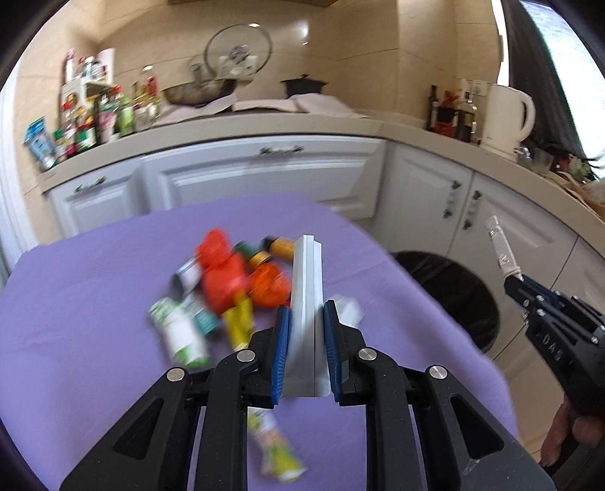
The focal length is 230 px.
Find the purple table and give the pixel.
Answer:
(95, 272)

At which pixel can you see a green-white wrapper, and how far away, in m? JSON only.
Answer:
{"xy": [178, 332], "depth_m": 0.167}

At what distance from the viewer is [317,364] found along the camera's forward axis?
0.101 meters

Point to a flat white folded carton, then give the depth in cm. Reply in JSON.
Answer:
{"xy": [306, 298], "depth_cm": 12.0}

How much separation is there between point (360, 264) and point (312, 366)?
8.20 inches

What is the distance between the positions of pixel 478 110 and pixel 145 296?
1198 mm

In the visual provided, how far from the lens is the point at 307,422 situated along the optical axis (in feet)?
0.448

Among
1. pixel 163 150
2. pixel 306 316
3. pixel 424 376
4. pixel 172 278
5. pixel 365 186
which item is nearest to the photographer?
pixel 424 376

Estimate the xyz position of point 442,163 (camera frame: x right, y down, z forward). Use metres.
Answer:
(0.405, -0.267, 0.561)

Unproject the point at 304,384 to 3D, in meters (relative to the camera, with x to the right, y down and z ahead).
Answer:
(0.000, 0.061, 0.097)

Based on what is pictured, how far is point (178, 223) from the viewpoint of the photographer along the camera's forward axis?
1.198 ft

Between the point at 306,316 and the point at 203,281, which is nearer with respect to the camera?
the point at 306,316

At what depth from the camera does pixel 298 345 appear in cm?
10.5

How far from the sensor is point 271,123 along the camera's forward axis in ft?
1.895

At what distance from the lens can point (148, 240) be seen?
12.58 inches

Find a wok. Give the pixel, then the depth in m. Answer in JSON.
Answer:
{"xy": [197, 93], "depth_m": 0.588}

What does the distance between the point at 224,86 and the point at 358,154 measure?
546 millimetres

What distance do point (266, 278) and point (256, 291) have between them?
0.051 feet

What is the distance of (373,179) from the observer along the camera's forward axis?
2.591ft

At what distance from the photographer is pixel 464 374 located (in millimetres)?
157

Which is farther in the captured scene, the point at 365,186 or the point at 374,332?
the point at 365,186
